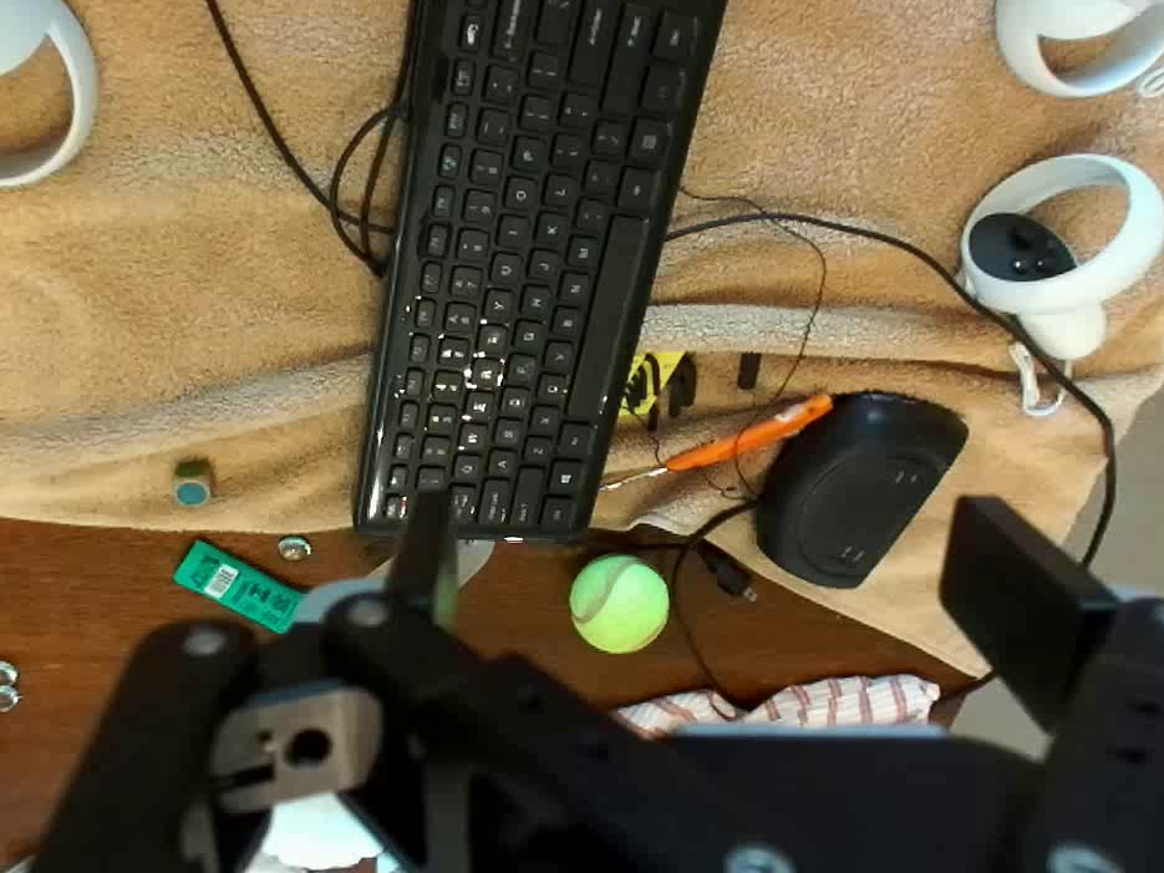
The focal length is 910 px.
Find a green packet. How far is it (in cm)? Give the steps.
Position in the image: (215, 575)
Edges: (184, 559), (294, 614)
Apparent span = √((294 − 184)² + (614 − 559)²) = 123 px
Real span ≈ 7.5 cm
Distance = focal length × real span / apparent span = 910 × 7.5 / 123 = 55.5 cm
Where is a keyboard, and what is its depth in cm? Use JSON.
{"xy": [564, 61], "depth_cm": 42.3}
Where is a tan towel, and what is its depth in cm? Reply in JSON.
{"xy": [0, 345], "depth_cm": 47.5}
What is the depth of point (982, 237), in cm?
51.7
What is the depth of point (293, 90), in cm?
43.5
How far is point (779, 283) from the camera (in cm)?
52.0
